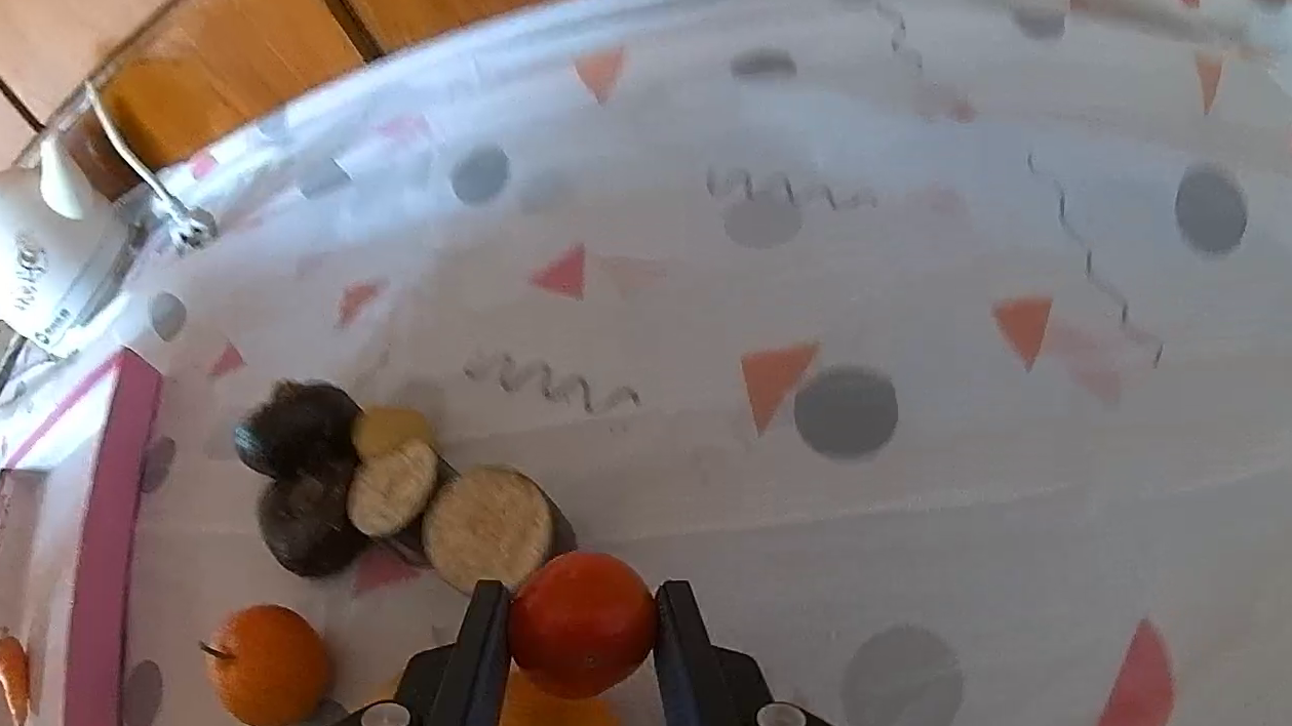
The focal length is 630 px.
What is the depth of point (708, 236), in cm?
22.0
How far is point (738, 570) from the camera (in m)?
0.157
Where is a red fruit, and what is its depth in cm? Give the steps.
Pixel: (585, 614)
Opposite edges: (521, 670), (640, 578)
Span in pixels = sqrt((640 - 521)**2 + (670 - 578)**2) = 150 px
Actual span ~ 2.7 cm
Distance = focal length * actual span / span in pixels = 630 * 2.7 / 150 = 11.3 cm
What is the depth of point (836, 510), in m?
0.155
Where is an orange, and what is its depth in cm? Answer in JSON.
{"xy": [266, 656], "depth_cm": 15.6}
